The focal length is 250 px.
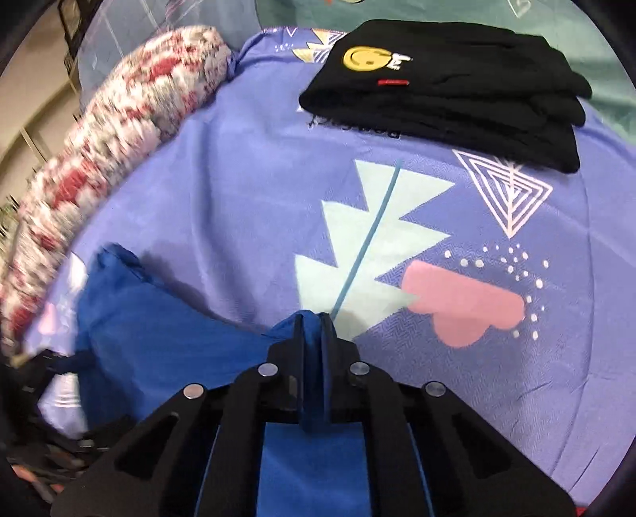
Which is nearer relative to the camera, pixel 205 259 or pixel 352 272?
pixel 352 272

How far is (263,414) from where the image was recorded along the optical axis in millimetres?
61

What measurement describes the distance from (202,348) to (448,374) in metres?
0.143

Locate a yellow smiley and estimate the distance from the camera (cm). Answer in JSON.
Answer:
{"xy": [363, 59], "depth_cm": 15.7}

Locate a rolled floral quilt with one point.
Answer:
(111,158)

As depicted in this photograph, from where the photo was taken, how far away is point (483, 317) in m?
0.125

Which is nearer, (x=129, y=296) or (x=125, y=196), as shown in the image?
(x=129, y=296)

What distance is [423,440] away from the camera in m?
0.054

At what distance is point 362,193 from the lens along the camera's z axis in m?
0.193

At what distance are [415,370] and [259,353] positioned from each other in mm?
88

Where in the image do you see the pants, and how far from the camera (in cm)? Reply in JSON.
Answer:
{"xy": [158, 338], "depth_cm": 13.1}

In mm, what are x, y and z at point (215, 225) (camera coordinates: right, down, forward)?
(-95, -33, 218)

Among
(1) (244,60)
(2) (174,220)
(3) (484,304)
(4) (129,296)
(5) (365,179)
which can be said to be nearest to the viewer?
(3) (484,304)

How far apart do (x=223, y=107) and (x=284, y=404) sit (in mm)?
445

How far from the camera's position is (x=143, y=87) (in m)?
0.293

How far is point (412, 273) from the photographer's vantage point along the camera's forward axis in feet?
0.500

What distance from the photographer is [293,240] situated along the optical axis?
188 mm

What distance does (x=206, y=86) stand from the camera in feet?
1.225

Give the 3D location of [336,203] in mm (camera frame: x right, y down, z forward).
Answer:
(17, -47, 195)

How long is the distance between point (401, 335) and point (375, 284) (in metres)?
0.038
